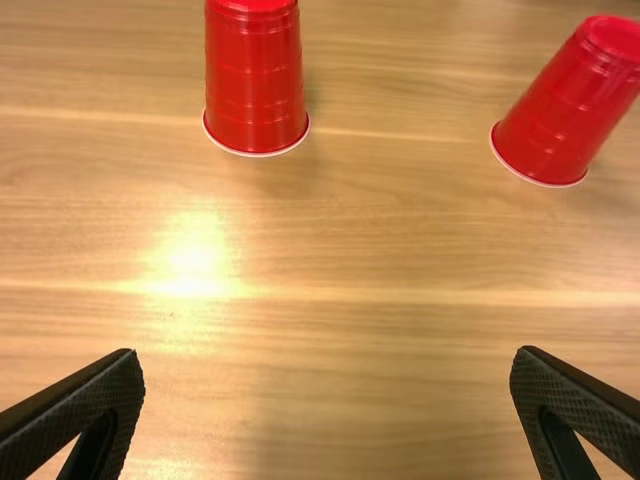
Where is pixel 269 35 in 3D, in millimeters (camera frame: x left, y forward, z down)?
(37, 263, -137)

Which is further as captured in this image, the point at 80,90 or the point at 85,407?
the point at 80,90

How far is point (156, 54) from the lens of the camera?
39.6 centimetres

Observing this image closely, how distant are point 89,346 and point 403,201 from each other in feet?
0.801

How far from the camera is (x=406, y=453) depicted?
0.717 ft

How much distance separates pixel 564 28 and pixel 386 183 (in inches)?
16.23

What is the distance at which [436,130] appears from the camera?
1.236ft

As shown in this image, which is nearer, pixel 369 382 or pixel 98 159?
pixel 369 382

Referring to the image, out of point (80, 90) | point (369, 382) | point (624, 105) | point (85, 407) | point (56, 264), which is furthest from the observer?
point (80, 90)

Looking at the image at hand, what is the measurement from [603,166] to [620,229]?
0.078m

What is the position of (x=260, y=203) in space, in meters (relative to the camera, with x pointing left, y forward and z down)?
(0.049, 0.305, -0.027)

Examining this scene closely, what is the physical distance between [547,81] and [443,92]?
0.386 ft

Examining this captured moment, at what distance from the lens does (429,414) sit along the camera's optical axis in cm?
23.1

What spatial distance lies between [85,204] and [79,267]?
2.14 inches

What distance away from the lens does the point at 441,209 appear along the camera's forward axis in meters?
0.322

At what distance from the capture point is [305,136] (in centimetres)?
35.1

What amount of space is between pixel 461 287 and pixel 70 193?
0.298 metres

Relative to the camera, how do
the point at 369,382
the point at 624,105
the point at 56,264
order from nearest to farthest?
1. the point at 369,382
2. the point at 56,264
3. the point at 624,105

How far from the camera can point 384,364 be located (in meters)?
0.246

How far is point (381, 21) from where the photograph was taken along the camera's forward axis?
0.481 metres

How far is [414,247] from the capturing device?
29.8 centimetres

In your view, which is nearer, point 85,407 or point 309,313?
point 85,407

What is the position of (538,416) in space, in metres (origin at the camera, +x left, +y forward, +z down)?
(-0.040, 0.072, 0.033)
